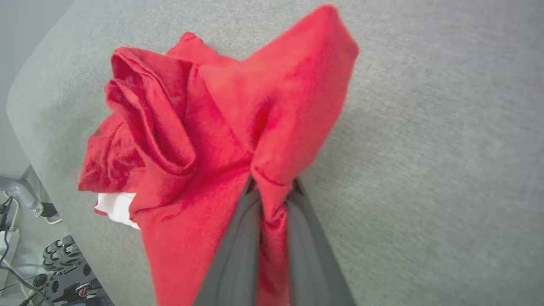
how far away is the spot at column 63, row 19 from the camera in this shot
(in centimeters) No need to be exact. Approx. 38 cm.
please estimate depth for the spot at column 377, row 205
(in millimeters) Approx. 132 mm.
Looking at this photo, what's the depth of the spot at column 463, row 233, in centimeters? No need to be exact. Approx. 12 cm.
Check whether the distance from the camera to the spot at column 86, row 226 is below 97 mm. No.
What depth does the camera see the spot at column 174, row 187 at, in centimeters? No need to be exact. Approx. 13 cm.
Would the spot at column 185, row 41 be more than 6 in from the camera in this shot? Yes.
